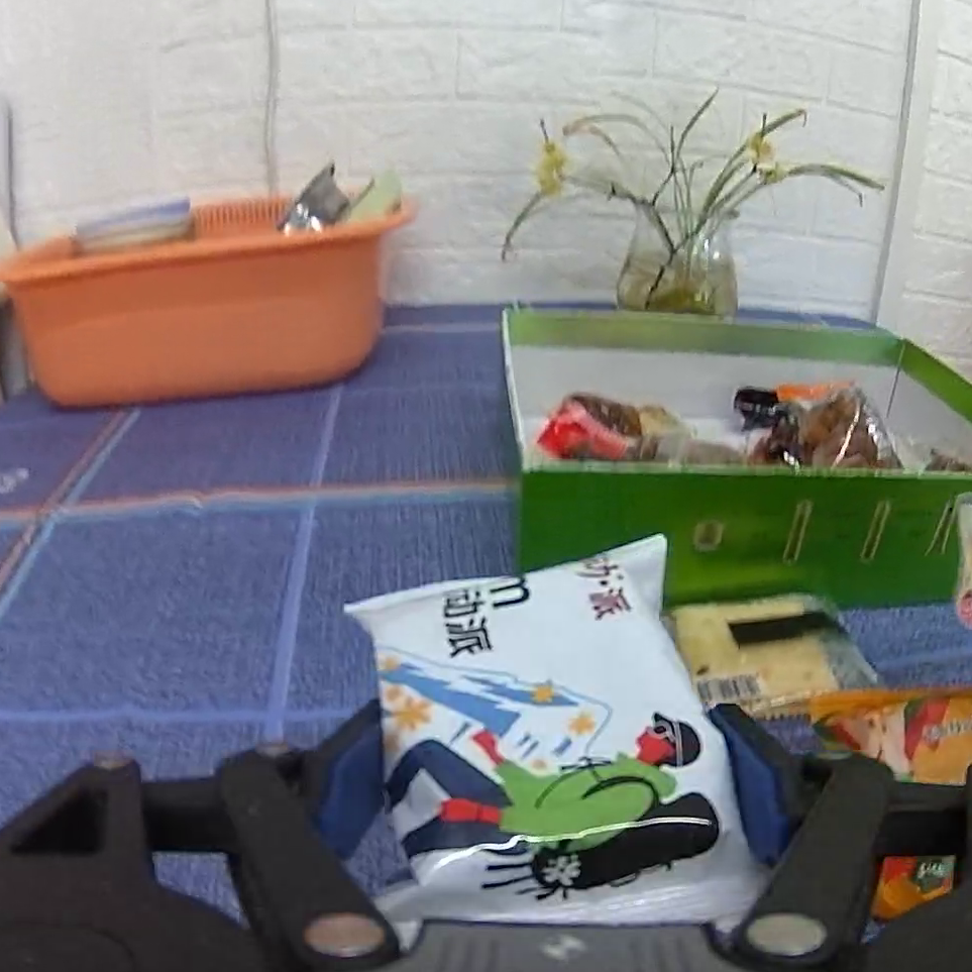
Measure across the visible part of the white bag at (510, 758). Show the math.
Real size ≈ 5.9 cm
Edges: (383, 778), (716, 727)
Apparent size = √((716 − 383)² + (778 − 727)²) = 337 px
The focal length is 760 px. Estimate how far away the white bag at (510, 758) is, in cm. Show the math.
Distance = focal length × real size / apparent size = 760 × 5.9 / 337 = 13.3 cm
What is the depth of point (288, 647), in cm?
27.9
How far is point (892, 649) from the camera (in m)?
0.300
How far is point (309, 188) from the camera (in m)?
0.455
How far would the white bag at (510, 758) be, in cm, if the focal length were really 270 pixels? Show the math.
Distance = focal length × real size / apparent size = 270 × 5.9 / 337 = 4.7 cm
